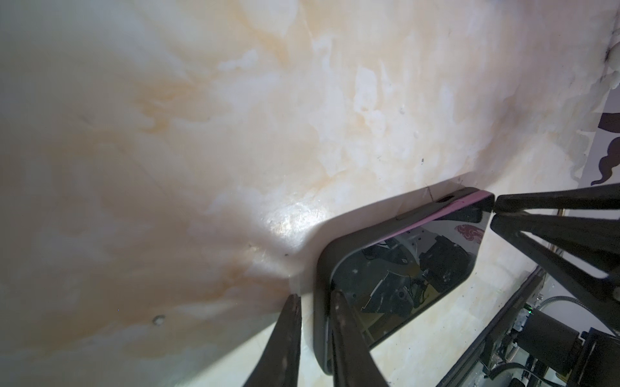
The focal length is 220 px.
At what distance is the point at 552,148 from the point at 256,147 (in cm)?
37.2

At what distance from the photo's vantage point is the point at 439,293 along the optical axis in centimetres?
14.9

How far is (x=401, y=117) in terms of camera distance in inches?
4.26

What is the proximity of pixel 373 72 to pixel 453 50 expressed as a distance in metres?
0.062

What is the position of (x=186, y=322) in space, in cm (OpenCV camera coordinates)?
(-4.4, 4.5, 7.5)

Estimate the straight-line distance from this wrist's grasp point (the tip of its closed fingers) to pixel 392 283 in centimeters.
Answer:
5.0

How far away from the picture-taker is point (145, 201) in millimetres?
61

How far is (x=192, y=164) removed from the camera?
0.065 meters

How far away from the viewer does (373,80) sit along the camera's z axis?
0.094 metres

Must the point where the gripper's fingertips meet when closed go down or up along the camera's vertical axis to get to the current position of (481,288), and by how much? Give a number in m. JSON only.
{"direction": "down", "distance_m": 0.059}

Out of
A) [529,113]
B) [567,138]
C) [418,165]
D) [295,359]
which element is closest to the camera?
[295,359]

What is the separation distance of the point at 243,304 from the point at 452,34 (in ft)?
0.520

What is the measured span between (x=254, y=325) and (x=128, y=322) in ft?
0.143

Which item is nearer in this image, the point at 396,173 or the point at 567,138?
the point at 396,173

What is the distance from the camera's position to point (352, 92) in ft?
0.293

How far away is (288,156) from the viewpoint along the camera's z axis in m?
0.081

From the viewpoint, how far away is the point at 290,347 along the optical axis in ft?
0.213

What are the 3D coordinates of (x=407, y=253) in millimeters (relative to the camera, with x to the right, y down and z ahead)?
(51, 35, 119)

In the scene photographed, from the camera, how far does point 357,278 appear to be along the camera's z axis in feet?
0.335

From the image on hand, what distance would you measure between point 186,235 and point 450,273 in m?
0.165

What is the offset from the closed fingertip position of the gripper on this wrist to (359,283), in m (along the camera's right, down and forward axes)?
(0.023, -0.006, 0.010)

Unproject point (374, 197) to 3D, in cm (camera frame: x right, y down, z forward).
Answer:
(3.1, 0.6, 11.2)

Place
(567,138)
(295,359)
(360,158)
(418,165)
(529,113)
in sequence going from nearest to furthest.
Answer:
1. (295,359)
2. (360,158)
3. (418,165)
4. (529,113)
5. (567,138)

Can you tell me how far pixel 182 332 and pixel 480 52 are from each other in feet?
0.657

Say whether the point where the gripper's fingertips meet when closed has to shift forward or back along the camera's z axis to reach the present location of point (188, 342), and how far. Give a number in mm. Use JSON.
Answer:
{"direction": "back", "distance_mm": 17}

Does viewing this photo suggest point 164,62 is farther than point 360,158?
No
